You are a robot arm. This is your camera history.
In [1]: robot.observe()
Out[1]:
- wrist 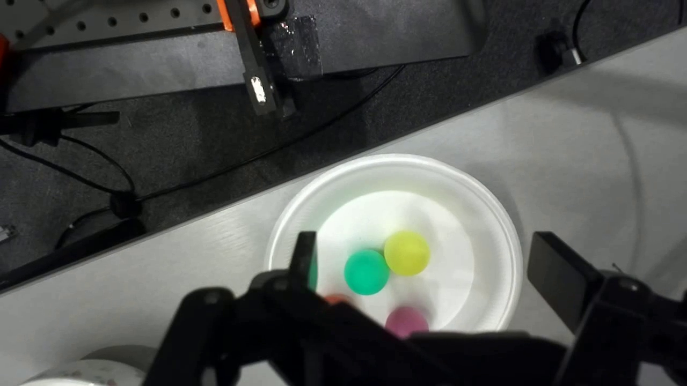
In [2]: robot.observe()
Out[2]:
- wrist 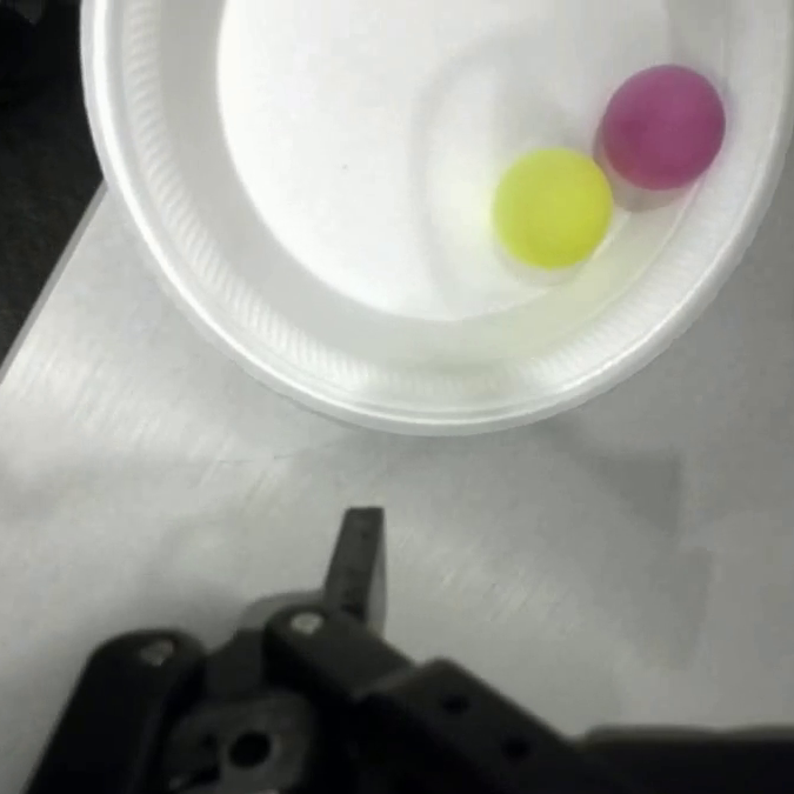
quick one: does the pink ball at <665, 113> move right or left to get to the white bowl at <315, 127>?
left
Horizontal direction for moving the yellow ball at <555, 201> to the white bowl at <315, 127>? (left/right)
left
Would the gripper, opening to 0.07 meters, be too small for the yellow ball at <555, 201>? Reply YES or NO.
NO
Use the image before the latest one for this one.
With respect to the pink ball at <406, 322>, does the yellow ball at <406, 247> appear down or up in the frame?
up
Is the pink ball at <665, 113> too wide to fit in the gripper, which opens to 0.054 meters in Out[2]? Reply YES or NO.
NO
